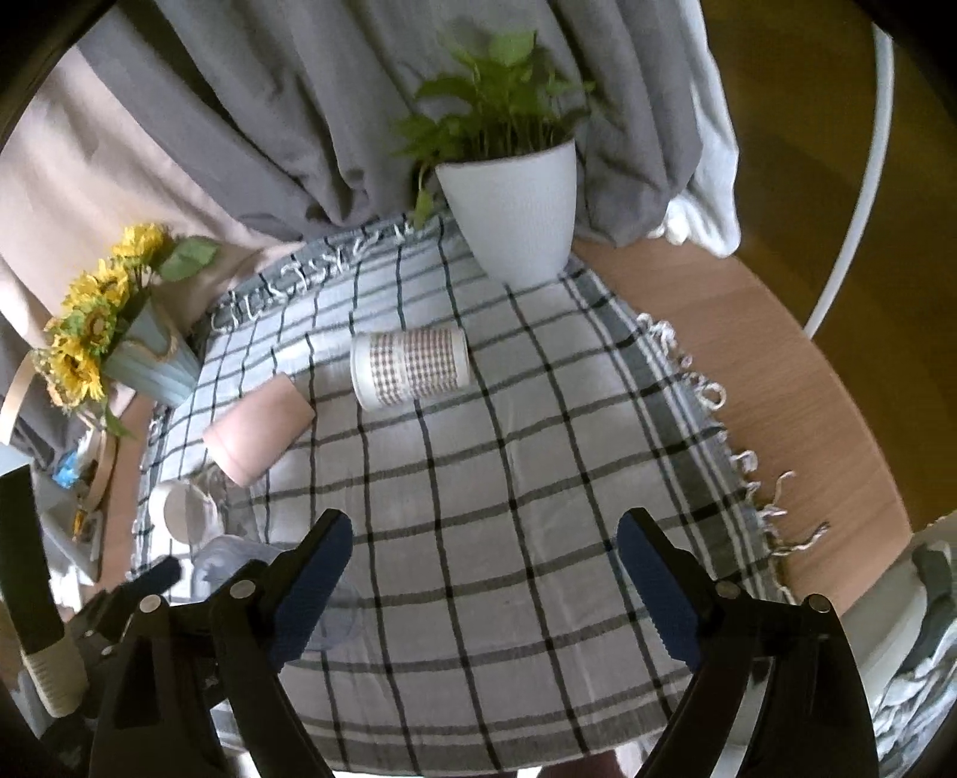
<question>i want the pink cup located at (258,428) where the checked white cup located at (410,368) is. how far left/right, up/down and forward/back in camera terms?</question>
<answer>14.9 cm to the right, then 5.0 cm up, then 0.3 cm back</answer>
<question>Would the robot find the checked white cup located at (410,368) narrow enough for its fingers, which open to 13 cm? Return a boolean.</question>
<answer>true</answer>
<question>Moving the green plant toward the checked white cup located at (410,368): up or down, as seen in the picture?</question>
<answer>down</answer>
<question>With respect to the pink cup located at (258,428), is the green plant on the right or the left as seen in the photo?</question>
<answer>right</answer>
